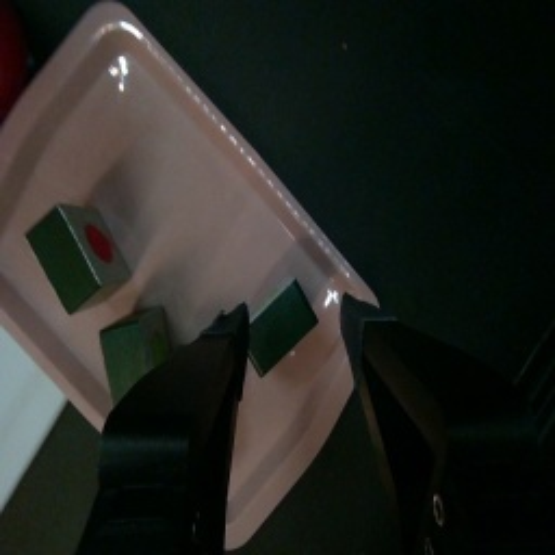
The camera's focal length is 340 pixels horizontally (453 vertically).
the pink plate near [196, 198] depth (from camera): 8 inches
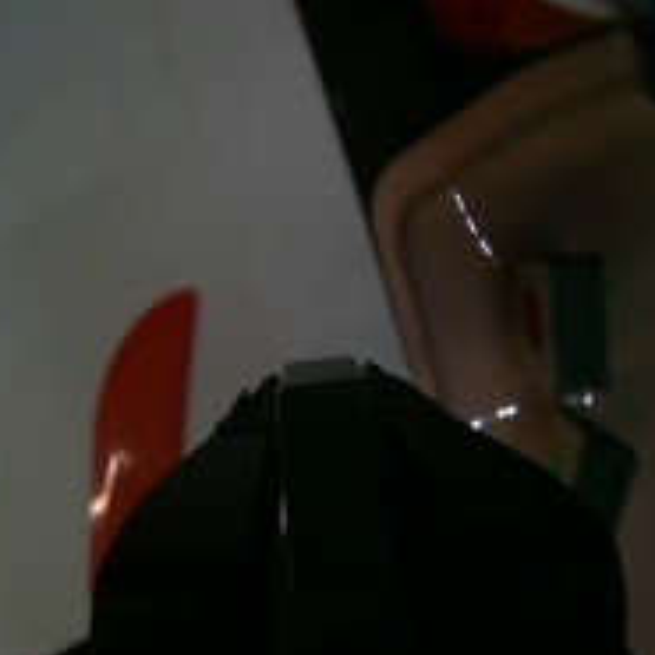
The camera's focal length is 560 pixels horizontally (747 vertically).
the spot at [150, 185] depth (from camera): 9 inches
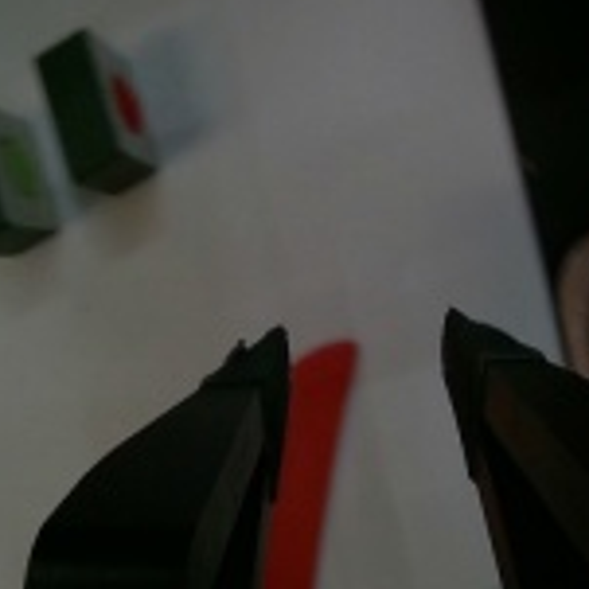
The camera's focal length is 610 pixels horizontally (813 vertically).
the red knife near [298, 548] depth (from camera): 10 inches
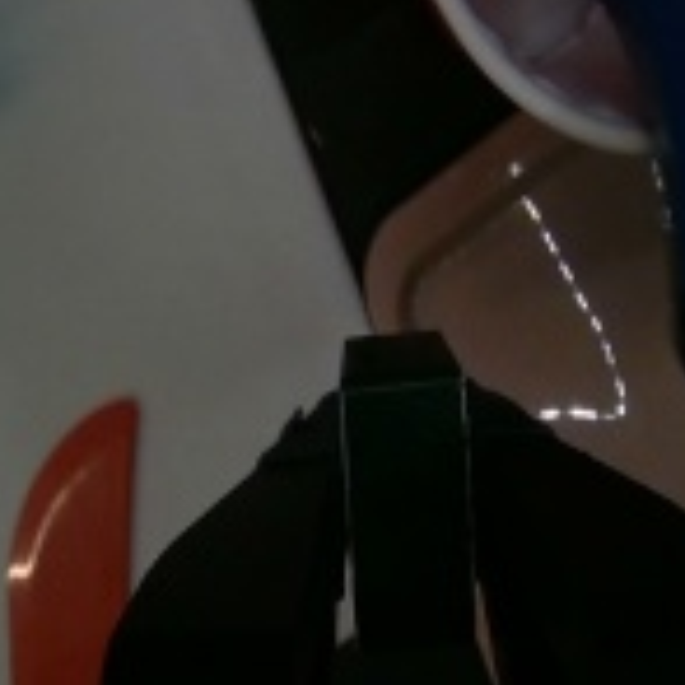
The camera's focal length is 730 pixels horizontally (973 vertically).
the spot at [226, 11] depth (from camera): 9 inches
